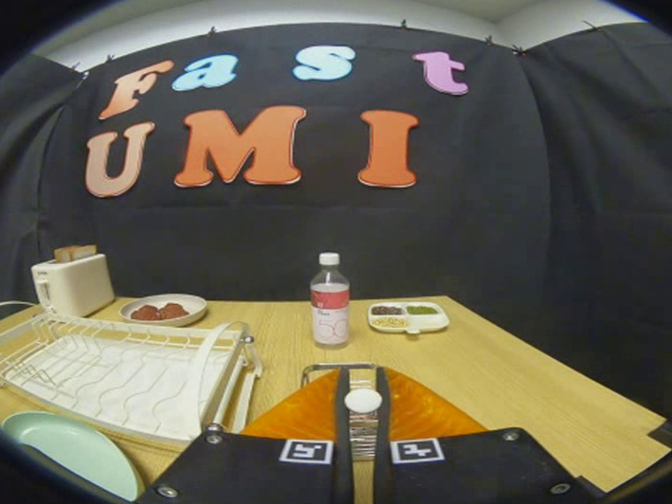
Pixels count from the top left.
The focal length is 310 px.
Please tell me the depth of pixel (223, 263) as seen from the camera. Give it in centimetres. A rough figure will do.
Approximately 77 centimetres.
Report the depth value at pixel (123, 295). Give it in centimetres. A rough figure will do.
Approximately 77 centimetres.
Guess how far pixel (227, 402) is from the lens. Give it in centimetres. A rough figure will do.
Approximately 29 centimetres.
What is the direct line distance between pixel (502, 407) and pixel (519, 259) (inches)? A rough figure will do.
Approximately 26 inches.
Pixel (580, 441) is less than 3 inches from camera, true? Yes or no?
No.
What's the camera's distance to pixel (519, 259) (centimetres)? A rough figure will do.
Approximately 79 centimetres.
